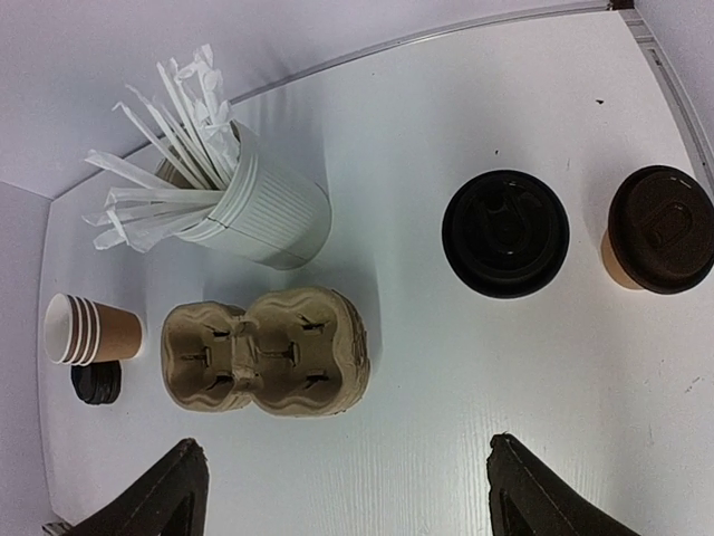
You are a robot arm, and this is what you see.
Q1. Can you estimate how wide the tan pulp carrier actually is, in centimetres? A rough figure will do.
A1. 10

